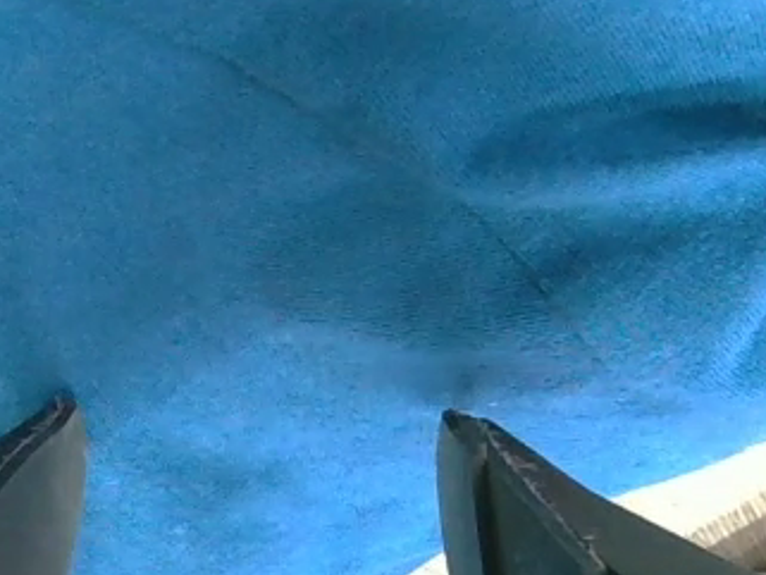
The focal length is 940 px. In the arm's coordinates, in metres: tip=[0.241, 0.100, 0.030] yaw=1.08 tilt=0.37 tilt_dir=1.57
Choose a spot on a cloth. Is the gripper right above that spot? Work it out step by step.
Cloth: pixel (280, 106)
Where the gripper would land: (254, 414)
Offset right in the image ≈ 0.003 m
Offset up in the image ≈ 0.055 m
Image right, in the arm's axes = (cos(yaw), sin(yaw)) = (cos(1.08), sin(1.08)) = (0.471, 0.882)
Image up, in the arm's axes = (-sin(yaw), cos(yaw)) = (-0.882, 0.471)
Move = offset right × image right + offset up × image up = 0.003 × (0.471, 0.882) + 0.055 × (-0.882, 0.471) = (-0.047, 0.029) m
Target = tip + move = (0.241, 0.100) + (-0.047, 0.029) = (0.194, 0.129) m
Distance to move = √((-0.047)² + 0.029²) = 0.055 m
Lined up (within 0.02 m)? 0.055 ≥ 0.02, so no
